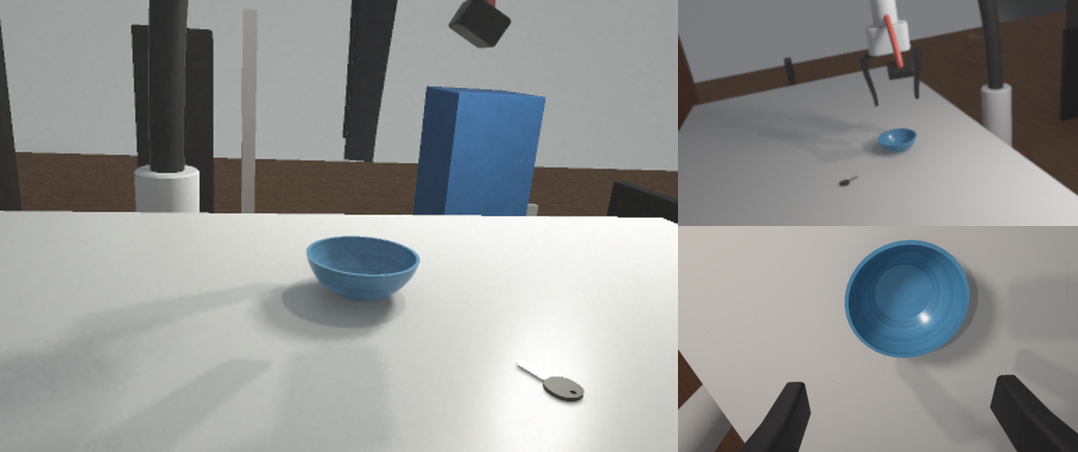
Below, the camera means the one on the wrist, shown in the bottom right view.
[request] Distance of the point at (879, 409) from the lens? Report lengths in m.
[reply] That's 0.288 m.
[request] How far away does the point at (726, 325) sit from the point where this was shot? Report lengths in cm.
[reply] About 23.4 cm.
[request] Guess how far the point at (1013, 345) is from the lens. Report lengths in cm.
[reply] I'd say 24.5 cm.
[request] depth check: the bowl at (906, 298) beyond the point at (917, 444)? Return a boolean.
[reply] false
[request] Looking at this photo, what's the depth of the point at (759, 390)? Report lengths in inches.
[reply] 10.8 in, roughly.
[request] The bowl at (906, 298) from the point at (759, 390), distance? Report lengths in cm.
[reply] Somewhere around 19.6 cm.
